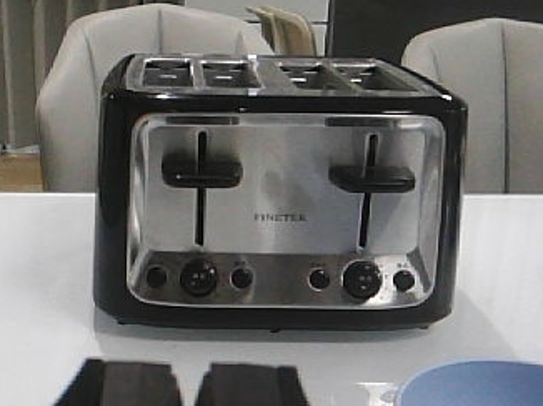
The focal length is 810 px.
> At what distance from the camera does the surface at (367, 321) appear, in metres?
Roughly 0.593 metres
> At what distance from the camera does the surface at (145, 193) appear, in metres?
Roughly 0.552 metres
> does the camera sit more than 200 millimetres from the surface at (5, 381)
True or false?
True
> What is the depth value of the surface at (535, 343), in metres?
Roughly 0.623 metres
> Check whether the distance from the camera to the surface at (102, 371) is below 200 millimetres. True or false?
True
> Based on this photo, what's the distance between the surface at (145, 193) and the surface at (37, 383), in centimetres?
Roughly 14.5 centimetres
